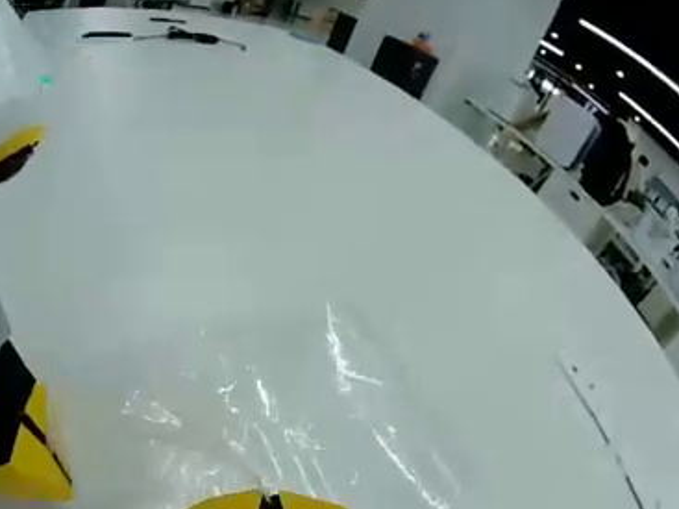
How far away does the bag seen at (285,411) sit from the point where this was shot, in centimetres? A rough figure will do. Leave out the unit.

22

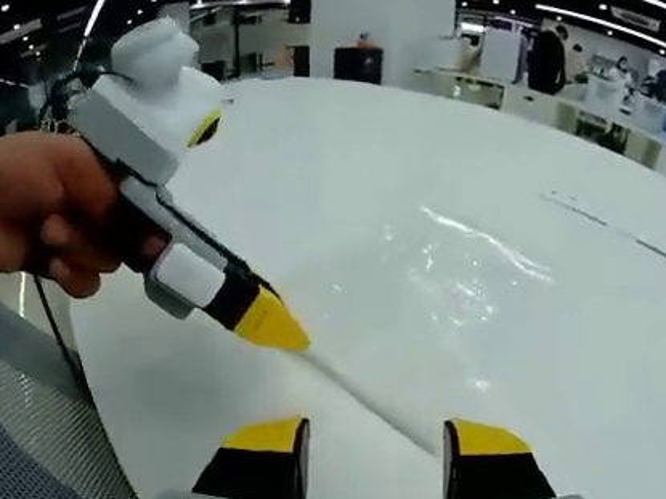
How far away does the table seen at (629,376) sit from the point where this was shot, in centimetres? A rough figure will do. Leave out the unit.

18

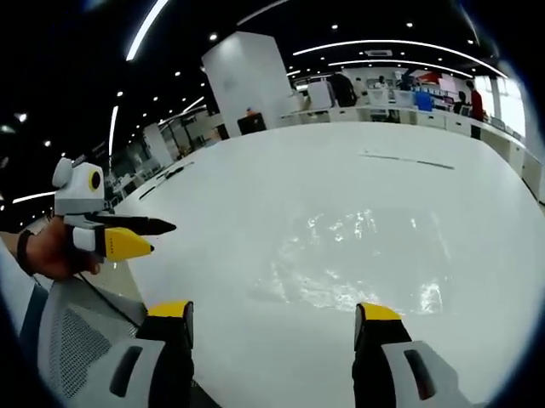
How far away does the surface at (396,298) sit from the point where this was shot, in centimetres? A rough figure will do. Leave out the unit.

14

